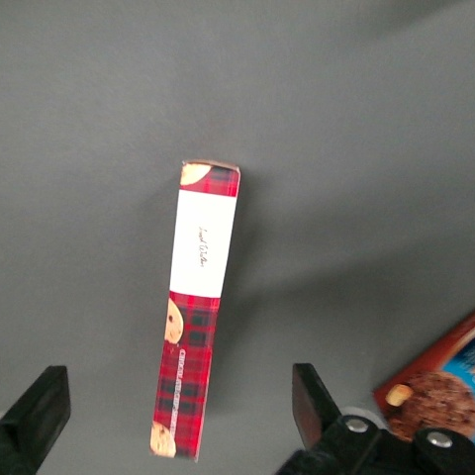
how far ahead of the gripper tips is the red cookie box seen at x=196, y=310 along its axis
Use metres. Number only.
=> 0.104
